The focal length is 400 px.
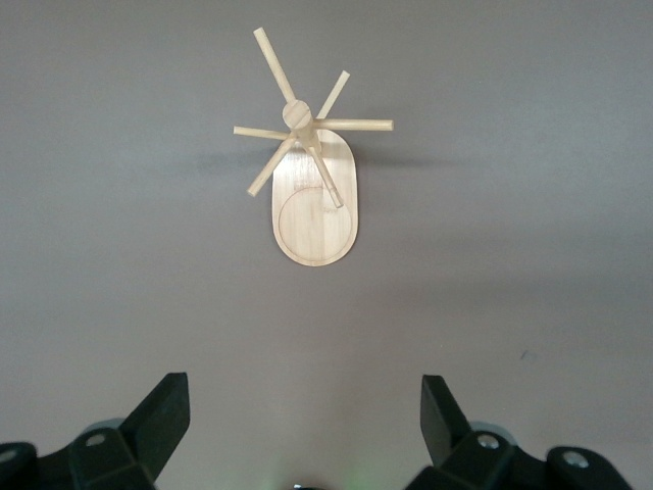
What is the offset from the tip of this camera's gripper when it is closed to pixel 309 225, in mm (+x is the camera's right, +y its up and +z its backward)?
(-22, 101, -475)

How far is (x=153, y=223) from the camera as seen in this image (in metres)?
0.649

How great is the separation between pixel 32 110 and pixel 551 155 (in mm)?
831

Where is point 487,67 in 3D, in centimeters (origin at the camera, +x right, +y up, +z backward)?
(24.4, 28.2, -60.9)

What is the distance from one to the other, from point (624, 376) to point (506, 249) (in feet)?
1.024

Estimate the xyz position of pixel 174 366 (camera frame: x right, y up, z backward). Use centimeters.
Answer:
(-26.9, -20.5, -68.5)

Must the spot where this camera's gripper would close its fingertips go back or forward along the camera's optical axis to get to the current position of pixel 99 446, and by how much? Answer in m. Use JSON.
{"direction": "back", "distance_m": 0.062}

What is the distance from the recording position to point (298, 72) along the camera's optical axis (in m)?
0.613

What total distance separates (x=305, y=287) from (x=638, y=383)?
60.0cm

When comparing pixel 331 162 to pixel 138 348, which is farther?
pixel 138 348

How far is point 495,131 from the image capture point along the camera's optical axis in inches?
24.52

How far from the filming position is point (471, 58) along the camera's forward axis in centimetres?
60.8

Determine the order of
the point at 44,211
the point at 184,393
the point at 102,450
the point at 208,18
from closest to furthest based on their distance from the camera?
the point at 102,450
the point at 184,393
the point at 208,18
the point at 44,211

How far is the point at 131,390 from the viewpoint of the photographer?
0.692 m

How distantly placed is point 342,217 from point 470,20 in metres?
0.359

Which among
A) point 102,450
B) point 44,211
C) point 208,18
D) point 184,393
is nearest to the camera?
point 102,450

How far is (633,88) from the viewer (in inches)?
24.10

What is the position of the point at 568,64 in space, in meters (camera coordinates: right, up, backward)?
(0.371, 0.286, -0.608)

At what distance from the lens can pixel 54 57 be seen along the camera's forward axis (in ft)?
2.008

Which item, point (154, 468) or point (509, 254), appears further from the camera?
point (509, 254)

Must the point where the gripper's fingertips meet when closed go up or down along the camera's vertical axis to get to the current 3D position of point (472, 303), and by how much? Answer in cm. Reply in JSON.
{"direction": "down", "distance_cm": 2.9}

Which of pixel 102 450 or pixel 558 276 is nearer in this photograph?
pixel 102 450

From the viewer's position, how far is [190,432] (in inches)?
27.69

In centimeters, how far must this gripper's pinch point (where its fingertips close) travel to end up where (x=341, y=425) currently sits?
59.1

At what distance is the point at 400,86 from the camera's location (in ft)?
2.015

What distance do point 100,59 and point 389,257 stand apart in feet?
1.815

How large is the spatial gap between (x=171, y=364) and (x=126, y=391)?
0.099 metres
